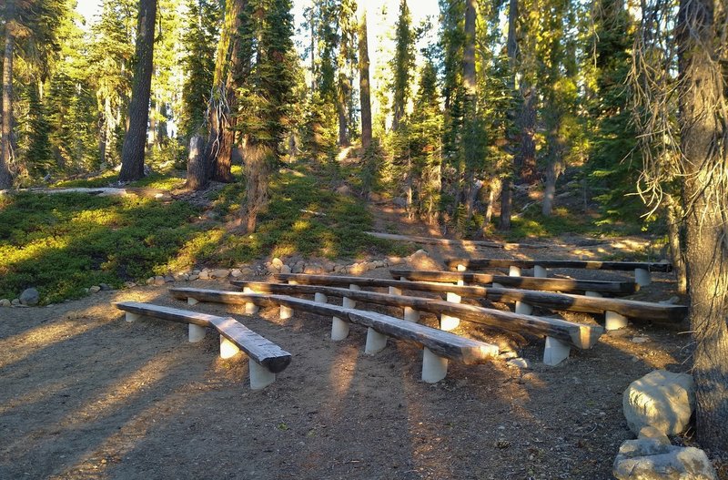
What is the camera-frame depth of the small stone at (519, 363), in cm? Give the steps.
Opposite edges: (507, 362), (529, 364)
Physical span across the line of sight ≈ 21.8 cm
Apparent span = √((529 - 507)² + (364 - 362)²) = 22 px
Focal length ≈ 460 px
Distance = focal length × physical span / apparent span = 460 × 21.8 / 22 = 455.8 cm
